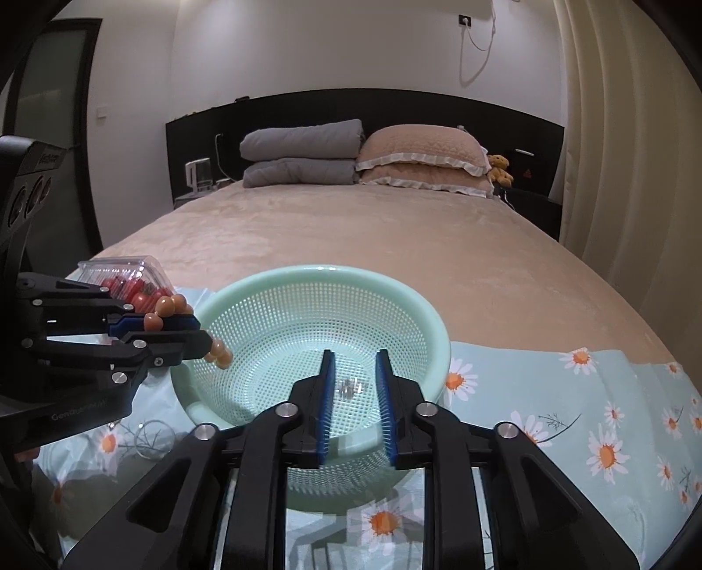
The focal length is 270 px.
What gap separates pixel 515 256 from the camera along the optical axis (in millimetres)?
514

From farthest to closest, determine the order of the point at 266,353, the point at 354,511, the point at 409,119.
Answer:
1. the point at 409,119
2. the point at 266,353
3. the point at 354,511

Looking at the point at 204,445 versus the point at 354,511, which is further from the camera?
the point at 354,511

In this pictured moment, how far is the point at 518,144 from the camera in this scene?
4.255ft

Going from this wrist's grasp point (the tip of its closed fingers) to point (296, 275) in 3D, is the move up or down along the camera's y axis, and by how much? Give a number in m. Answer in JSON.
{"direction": "up", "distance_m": 0.053}

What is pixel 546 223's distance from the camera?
49.85 inches

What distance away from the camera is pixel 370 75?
130.4 centimetres

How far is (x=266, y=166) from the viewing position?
1.237 m

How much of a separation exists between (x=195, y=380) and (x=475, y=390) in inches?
9.29

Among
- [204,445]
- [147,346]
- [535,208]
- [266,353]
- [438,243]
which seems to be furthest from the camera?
[535,208]

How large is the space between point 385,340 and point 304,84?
183.6 cm

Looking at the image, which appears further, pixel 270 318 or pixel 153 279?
pixel 270 318

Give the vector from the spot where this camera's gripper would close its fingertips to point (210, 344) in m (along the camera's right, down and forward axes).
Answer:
(-0.083, -0.005, 0.013)

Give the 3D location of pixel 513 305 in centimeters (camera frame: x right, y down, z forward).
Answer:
(24.3, 2.1, 34.7)

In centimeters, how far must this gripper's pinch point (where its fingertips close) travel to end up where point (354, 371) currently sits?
13.2

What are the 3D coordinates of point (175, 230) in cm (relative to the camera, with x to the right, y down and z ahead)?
(-52.3, -18.3, 67.3)

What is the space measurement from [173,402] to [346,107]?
1723mm

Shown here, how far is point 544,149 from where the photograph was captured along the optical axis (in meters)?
1.260

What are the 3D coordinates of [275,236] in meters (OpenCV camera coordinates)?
(-0.162, -0.120, 0.568)

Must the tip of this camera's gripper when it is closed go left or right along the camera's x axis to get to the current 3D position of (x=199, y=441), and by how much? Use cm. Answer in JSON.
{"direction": "left", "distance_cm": 4.0}

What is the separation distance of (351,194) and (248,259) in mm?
640

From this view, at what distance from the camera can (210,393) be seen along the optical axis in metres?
0.182

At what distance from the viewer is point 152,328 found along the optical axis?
0.116m

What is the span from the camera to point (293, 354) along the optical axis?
0.900 ft

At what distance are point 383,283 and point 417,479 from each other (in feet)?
0.578

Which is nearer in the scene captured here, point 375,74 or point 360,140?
point 360,140

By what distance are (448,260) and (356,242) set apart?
0.184 metres
